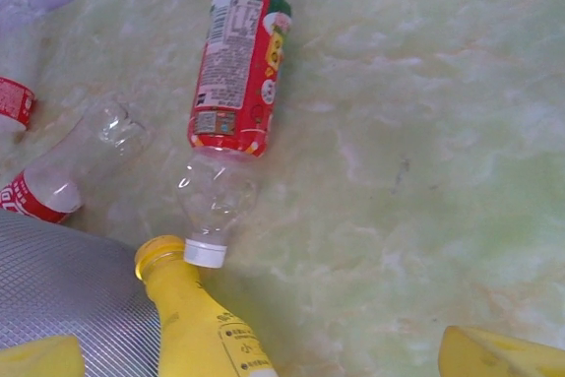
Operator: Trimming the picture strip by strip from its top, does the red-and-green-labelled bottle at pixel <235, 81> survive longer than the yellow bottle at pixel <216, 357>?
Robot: No.
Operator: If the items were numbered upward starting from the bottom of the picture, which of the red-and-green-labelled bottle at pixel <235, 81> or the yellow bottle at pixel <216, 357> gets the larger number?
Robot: The red-and-green-labelled bottle.
